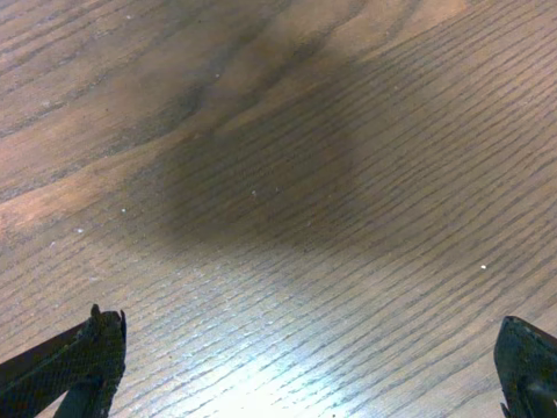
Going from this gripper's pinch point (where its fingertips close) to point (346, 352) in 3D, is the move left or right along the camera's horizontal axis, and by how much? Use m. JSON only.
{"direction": "right", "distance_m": 0.024}

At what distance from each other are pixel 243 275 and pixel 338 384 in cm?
6.5

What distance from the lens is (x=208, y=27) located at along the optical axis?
0.184 metres

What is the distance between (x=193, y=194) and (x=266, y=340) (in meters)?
0.075

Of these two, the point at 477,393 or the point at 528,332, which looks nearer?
the point at 528,332

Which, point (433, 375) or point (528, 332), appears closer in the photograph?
point (528, 332)

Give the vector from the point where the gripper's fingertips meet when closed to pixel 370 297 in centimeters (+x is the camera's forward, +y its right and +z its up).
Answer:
(7.6, 3.5, -0.6)

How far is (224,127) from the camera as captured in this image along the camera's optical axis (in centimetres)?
18.0

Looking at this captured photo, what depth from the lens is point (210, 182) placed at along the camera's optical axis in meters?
0.178

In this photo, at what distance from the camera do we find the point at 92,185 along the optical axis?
179 millimetres

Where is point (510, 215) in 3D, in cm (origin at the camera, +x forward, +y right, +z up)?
(17.1, 11.1, -0.3)

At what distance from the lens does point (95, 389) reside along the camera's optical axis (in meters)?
0.088

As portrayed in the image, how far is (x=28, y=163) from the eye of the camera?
0.181 m

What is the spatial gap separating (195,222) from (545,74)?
0.612 feet

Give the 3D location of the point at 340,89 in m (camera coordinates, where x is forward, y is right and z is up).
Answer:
(0.179, 0.030, 0.057)

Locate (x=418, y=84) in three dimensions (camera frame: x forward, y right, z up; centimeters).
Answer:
(17.8, 6.8, 6.1)

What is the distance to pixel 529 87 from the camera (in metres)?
0.176

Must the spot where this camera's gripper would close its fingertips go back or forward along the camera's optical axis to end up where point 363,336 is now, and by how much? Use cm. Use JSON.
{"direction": "forward", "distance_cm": 7.5}

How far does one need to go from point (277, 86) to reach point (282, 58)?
0.047 feet

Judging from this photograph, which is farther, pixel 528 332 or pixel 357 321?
pixel 357 321

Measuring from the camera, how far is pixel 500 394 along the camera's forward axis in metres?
0.165

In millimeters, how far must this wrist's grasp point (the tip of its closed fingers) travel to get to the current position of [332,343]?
82

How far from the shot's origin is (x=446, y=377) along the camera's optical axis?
16.7 centimetres

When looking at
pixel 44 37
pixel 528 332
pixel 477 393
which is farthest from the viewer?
pixel 44 37

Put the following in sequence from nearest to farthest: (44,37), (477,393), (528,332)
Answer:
1. (528,332)
2. (477,393)
3. (44,37)

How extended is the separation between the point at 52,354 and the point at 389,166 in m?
0.147

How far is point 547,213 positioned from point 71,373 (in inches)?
7.76
